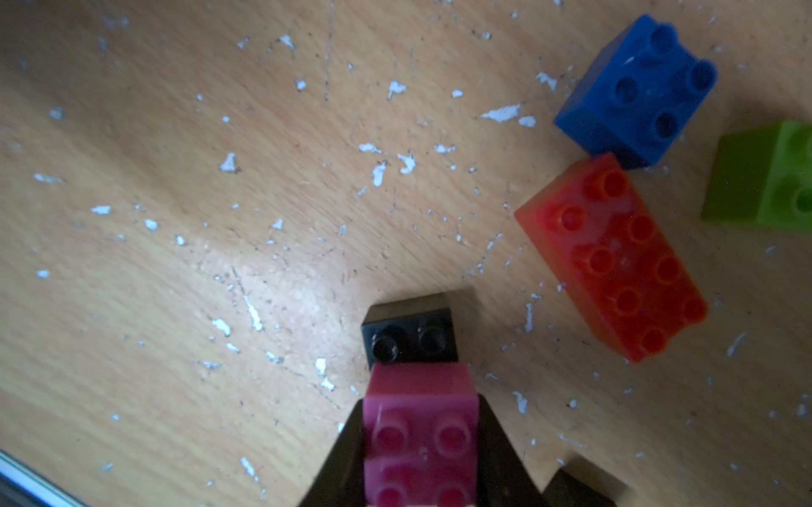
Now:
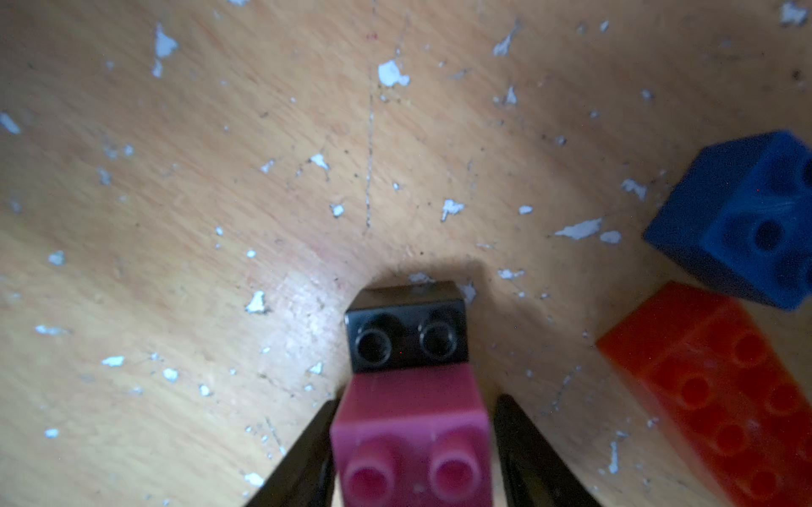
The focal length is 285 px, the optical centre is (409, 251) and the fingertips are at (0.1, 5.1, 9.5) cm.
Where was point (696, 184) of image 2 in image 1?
[591, 72]
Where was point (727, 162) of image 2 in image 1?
[610, 49]
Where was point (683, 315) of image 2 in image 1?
[576, 174]
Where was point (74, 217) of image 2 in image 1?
[74, 78]
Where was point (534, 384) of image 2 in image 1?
[462, 247]
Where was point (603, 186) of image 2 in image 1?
[521, 76]
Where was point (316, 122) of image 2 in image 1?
[286, 7]
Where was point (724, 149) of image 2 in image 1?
[612, 42]
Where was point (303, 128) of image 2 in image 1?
[274, 12]
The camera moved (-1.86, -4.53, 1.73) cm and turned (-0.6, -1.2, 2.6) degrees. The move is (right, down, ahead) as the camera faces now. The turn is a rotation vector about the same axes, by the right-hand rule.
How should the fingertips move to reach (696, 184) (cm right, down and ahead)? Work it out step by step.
In image 1: (591, 72)
Lens distortion: small
With the camera's turn undone = (591, 72) rotated by (0.6, 1.2, -2.6) degrees = (592, 57)
Shift in y = 57 - 184 = -127 px
Pixels from centre = 57 - 251 = -194 px
Depth = (focal length * move down - pixels from centre * move ahead) / shift = (285 * (-4.53) - (-194) * 1.73) / (-127) = (-1291.05 - (-335.62)) / (-127) = -955.43 / (-127) = 7.5 cm
Right of the camera = (x - centre x) * depth / focal length = (696 - 409) * 7.5 / 285 = 7.6 cm
Down from the camera = (y - centre y) * depth / focal length = (184 - 251) * 7.5 / 285 = -1.8 cm
From the fingertips = (right, down, depth) - fingertips = (7.6, -1.8, 7.5) - (0.1, 5.1, 9.5) = (7.5, -6.9, -2.0) cm
If I closed now, would that point be between the fingertips? no
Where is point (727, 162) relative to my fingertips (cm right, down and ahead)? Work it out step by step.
In image 1: (610, 49)
Lens distortion: small, but non-square pixels can throw off triangulation
Depth ~ 7.6 cm
Right of the camera ~ 8.6 cm
Down from the camera ~ -2.2 cm
From the fingertips = (right, down, depth) - fingertips = (8.6, -2.2, 7.6) - (0.1, 5.1, 9.5) = (8.5, -7.3, -1.9) cm
If I closed now, would that point be between the fingertips? no
